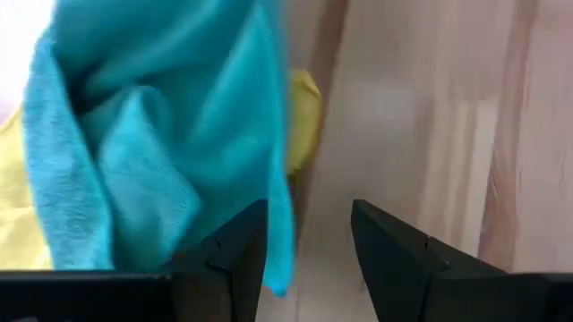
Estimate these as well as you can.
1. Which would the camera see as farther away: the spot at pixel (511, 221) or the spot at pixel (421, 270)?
spot at pixel (511, 221)
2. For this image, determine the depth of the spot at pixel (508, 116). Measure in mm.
149
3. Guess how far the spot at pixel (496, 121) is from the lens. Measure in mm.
150
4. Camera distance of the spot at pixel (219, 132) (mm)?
151
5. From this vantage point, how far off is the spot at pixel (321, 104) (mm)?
170
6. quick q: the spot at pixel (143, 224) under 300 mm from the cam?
yes
